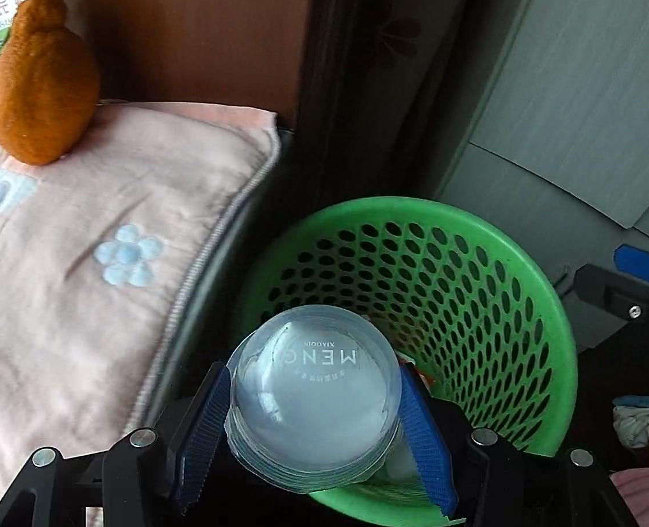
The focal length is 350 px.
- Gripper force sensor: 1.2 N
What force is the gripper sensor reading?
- 1.2 N
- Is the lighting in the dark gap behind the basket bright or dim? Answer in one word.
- Dim
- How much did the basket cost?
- The photo can't show that.
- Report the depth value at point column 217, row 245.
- 20.0 cm
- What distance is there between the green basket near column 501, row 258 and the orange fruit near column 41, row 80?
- 41.3 cm
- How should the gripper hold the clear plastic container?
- Grip it gently around its sides so the thin plastic doesn't get crushed.
